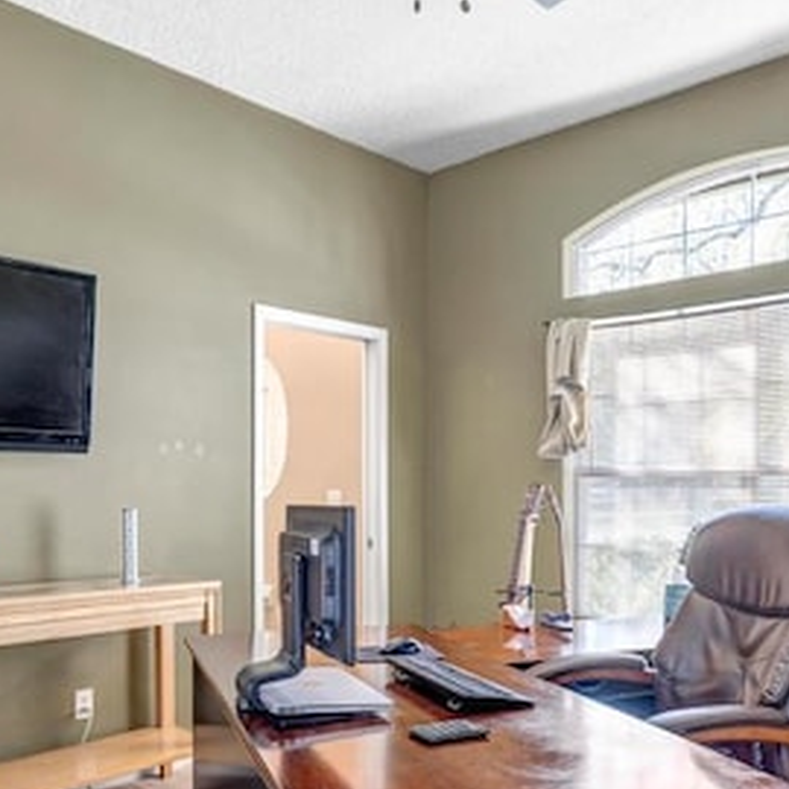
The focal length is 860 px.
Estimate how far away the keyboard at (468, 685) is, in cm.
190.8
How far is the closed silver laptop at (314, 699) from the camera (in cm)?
174.4
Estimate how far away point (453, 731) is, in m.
1.584
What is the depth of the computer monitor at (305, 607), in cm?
170.1
